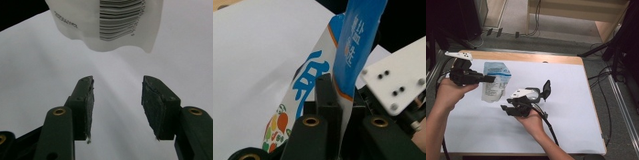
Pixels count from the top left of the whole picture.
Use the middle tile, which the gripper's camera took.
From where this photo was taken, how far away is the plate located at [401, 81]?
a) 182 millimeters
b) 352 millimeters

a

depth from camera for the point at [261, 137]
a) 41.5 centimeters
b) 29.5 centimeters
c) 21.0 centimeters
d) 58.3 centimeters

b

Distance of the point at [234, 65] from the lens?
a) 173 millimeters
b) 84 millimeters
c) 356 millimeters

c

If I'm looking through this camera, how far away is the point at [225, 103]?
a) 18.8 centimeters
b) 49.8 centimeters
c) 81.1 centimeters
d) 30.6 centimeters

d

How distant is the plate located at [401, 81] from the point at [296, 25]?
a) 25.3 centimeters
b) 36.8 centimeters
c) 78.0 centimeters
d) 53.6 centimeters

b

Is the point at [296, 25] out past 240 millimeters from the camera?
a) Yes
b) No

a

